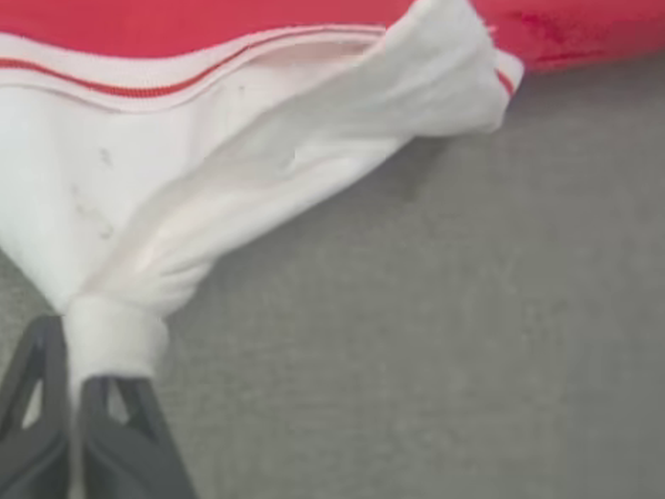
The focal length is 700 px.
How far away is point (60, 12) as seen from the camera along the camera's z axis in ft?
0.593

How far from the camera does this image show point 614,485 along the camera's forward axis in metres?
0.205

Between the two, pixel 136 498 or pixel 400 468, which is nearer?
pixel 136 498

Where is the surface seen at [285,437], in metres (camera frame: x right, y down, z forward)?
(-0.010, 0.044, 0.164)

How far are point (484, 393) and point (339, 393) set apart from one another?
40 mm

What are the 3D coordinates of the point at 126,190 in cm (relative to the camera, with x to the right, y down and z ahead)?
(-4.6, -1.4, 15.4)

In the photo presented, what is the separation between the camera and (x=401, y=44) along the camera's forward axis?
6.59 inches

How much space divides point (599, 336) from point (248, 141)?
0.118 m

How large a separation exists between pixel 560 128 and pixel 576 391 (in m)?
0.087

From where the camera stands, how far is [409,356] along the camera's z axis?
0.189 meters

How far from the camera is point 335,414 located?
0.173m

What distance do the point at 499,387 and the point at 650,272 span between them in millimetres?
70

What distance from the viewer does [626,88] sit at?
0.271 metres

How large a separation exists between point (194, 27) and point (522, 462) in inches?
5.73

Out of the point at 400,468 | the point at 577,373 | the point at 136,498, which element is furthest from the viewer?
the point at 577,373

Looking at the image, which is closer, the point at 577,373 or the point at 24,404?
the point at 24,404

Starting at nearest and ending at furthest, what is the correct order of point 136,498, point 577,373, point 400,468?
point 136,498 < point 400,468 < point 577,373

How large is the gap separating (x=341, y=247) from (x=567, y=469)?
0.263 ft

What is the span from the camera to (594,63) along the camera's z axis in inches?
10.57

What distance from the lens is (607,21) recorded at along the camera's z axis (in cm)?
25.7

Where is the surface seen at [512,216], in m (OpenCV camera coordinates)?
(0.049, -0.009, 0.224)

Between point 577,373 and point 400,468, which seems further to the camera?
point 577,373

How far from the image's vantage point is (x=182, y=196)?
15.3cm
